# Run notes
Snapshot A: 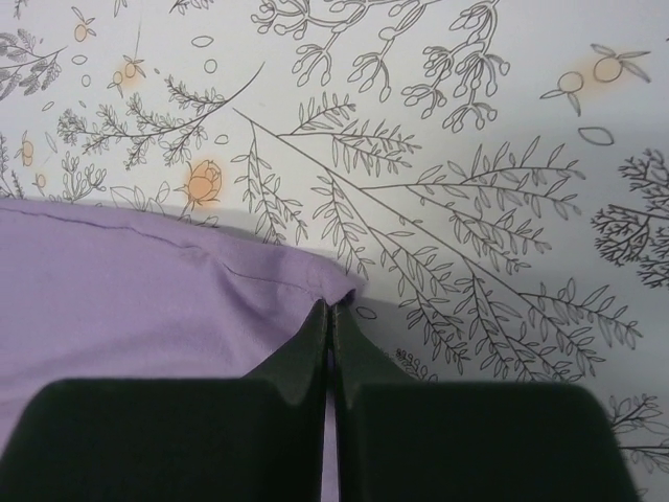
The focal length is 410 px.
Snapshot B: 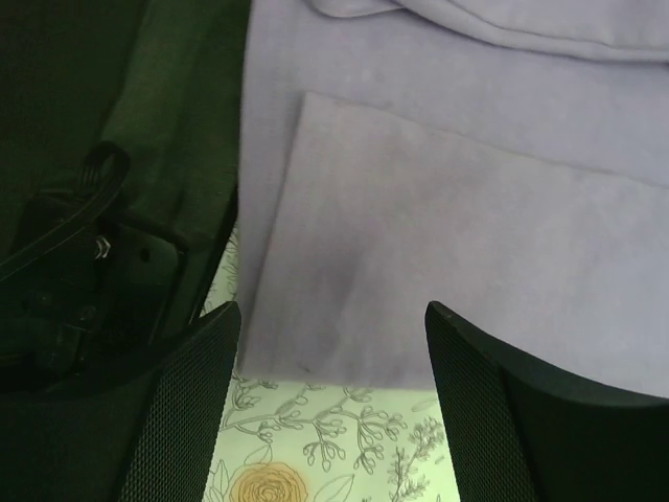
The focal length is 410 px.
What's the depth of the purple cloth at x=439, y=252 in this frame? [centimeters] 19.7 cm
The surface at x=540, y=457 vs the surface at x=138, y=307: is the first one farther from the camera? no
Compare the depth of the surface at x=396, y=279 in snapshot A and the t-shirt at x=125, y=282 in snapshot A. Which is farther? the t-shirt at x=125, y=282 in snapshot A
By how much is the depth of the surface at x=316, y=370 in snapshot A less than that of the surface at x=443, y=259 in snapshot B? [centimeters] 11.3 cm
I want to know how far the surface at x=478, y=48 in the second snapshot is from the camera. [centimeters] 18.6 cm
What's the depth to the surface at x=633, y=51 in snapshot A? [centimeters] 10.8 cm
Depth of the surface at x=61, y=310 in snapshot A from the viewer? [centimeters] 22.1 cm
